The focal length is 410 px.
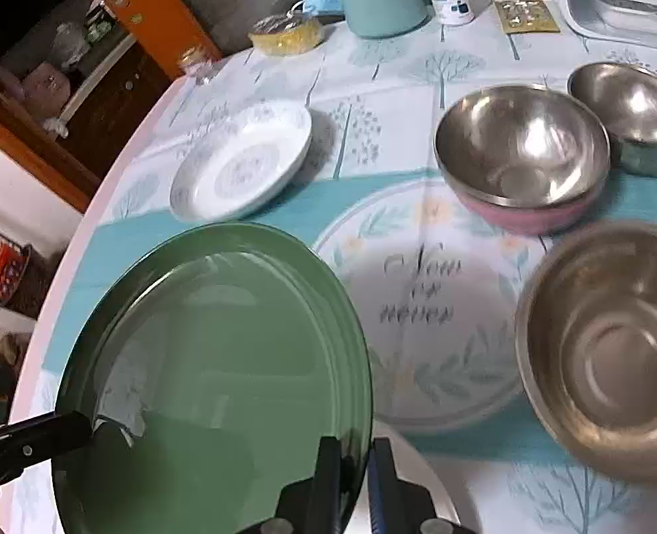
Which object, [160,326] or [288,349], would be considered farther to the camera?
[160,326]

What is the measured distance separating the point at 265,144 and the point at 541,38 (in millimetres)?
357

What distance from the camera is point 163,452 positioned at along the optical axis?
0.150 metres

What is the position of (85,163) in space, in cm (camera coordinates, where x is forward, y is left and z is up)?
(125.1, 86.3, 40.7)

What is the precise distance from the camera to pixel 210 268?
0.180 metres

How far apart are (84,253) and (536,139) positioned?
58.0 cm

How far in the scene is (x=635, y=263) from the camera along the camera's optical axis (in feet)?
0.645

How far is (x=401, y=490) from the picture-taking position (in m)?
0.087

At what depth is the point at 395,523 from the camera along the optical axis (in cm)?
7.3

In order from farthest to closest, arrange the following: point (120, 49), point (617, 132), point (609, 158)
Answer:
point (120, 49) → point (617, 132) → point (609, 158)

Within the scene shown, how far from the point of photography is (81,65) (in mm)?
1274

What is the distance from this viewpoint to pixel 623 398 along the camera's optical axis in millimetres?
188

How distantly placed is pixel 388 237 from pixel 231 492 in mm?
231

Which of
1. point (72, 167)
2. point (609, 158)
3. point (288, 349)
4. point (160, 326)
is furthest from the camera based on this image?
point (72, 167)

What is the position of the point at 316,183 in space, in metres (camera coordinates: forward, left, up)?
(0.385, 0.012, 0.080)

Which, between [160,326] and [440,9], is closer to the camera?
[160,326]

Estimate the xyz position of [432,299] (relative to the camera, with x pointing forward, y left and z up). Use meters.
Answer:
(0.275, -0.072, -0.021)

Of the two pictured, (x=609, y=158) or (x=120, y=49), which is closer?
(x=609, y=158)

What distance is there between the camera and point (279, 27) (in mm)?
560

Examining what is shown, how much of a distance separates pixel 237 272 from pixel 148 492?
0.104m

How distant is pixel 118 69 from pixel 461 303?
1695mm

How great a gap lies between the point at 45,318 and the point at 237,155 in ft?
1.237

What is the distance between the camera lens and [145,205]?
51.0cm
